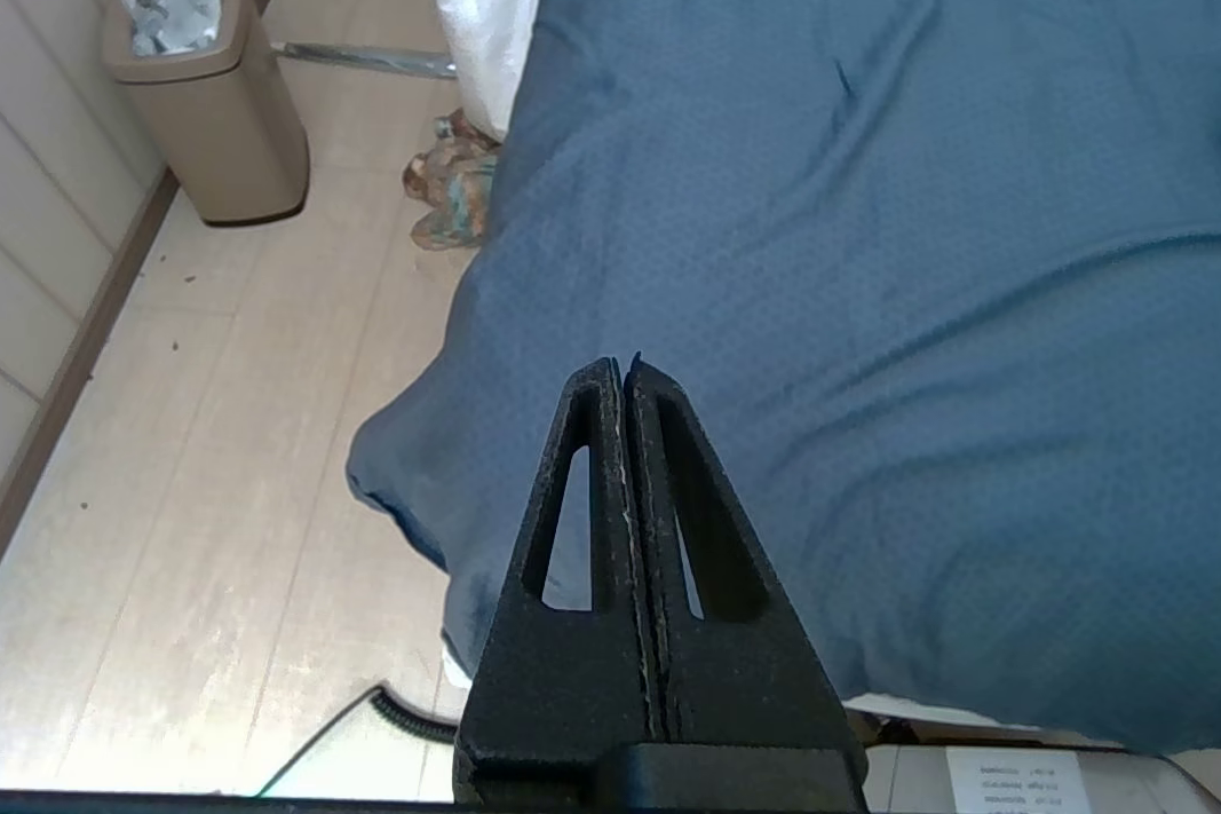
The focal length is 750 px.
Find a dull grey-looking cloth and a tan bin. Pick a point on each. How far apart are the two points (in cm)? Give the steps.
Dull grey-looking cloth: at (897, 203), depth ≈ 41.0 cm
Tan bin: at (211, 94), depth ≈ 110.4 cm
Difference in the image plane ≈ 78.9 cm
Depth difference = 110.4 - 41.0 = 69.4 cm
Distance = √(difference in the image plane² + depth difference²) = √(78.9² + 69.4²) = 105.1 cm
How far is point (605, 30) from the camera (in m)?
0.488
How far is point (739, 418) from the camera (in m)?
0.361
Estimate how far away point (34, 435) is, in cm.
117.7
